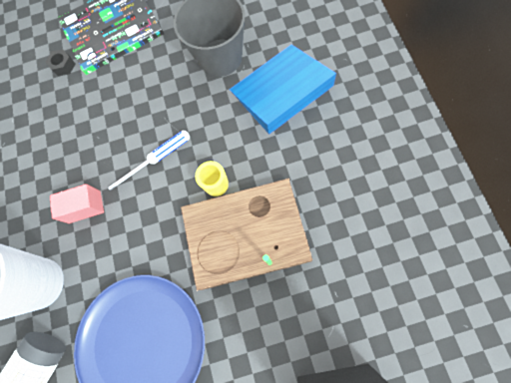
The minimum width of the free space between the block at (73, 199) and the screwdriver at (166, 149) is 1.5cm.
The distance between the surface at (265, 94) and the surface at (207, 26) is 13.2cm.
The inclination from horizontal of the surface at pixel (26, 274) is 83°.
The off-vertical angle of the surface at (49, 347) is 1°.
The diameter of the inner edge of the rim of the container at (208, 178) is 2.6cm.
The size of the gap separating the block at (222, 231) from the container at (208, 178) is 0.7cm.
